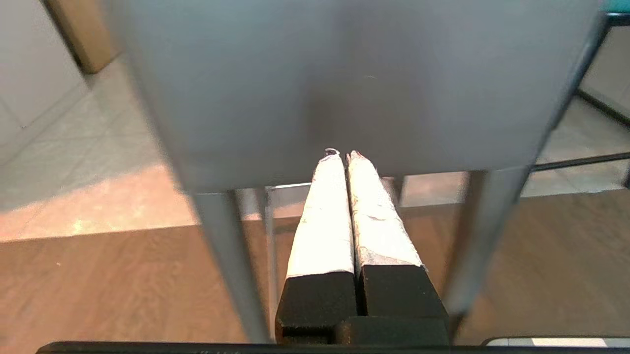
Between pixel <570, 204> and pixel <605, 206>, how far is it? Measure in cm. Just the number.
9.7
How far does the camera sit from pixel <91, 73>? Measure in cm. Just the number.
208.7
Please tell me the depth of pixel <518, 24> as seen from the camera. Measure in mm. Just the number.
243
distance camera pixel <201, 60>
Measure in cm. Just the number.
24.2
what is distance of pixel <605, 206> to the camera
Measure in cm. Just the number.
100.6
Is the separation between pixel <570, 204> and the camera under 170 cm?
Yes
